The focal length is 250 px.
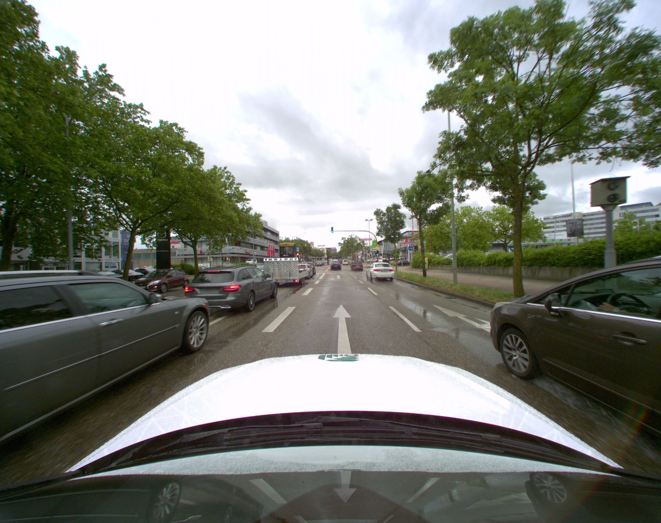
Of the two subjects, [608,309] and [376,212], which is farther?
[376,212]

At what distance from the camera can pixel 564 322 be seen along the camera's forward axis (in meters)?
2.54

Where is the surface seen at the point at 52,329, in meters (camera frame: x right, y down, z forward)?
(-2.54, 0.61, 2.23)

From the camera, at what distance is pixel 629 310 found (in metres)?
2.23

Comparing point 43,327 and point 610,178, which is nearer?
point 43,327

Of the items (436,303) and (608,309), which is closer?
(608,309)

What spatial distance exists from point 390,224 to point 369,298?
1574cm

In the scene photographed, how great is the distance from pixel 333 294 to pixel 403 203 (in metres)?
8.58

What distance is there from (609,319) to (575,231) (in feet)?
47.4

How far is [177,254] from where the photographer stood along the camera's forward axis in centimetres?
7325

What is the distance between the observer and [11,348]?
6.33ft

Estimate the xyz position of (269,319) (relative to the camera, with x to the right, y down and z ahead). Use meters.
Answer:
(-1.78, 1.57, 6.65)

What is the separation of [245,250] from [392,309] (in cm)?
7850

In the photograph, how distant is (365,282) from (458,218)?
36453 mm

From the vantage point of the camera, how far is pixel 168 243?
30432mm

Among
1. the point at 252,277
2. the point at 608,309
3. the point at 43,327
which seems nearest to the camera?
the point at 43,327

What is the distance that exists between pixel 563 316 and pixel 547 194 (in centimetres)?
1023

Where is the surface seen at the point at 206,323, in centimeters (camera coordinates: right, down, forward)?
(-245, 119, 470)

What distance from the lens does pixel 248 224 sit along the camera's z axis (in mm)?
28529

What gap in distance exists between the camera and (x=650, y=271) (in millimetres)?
1981

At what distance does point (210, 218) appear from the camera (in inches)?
827

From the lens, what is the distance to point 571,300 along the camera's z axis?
7.54 feet

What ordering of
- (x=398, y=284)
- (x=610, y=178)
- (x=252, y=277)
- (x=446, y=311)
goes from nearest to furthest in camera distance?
(x=610, y=178), (x=446, y=311), (x=252, y=277), (x=398, y=284)
